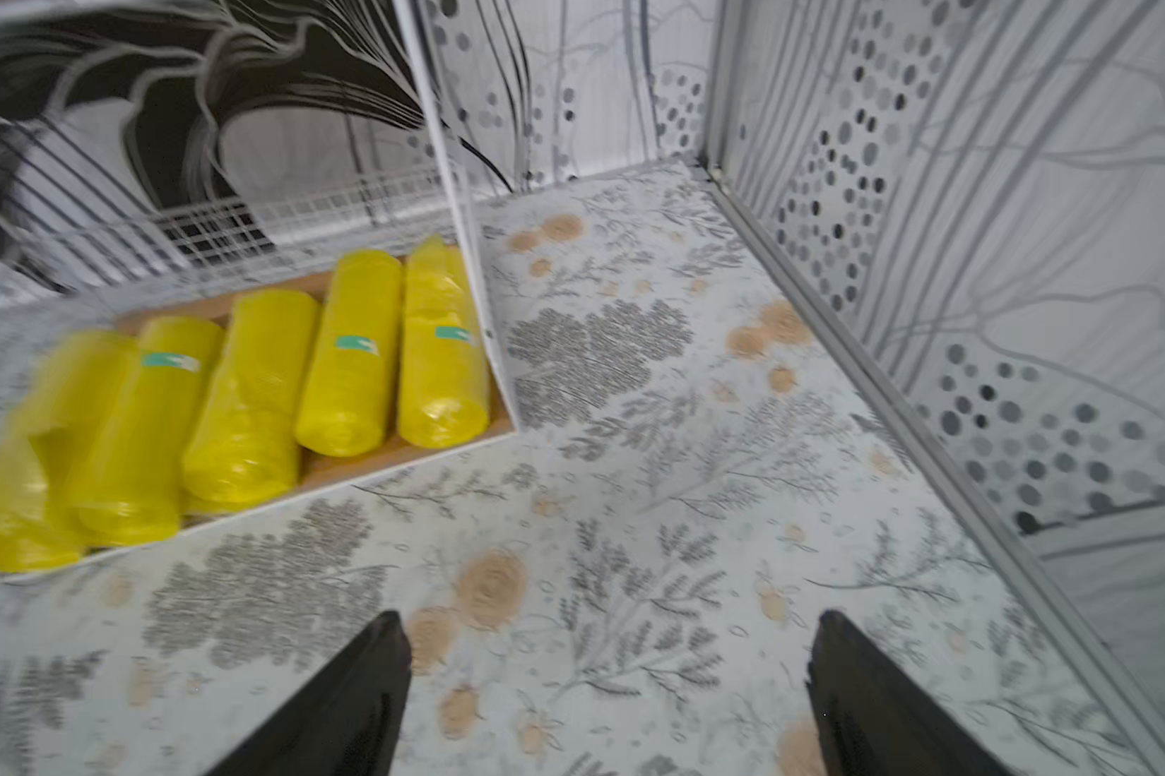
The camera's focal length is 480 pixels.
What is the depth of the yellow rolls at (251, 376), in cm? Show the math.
Real span ≈ 13.7 cm
Edges: (234, 512), (263, 290)
Span in the image = √((263 - 234)² + (512 - 290)²) = 224 px
Distance from the camera = focal length × real span / span in the image = 480 × 13.7 / 224 = 29.4 cm
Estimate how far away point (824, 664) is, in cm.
9.0
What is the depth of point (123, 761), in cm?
22.5
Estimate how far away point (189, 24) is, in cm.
34.7
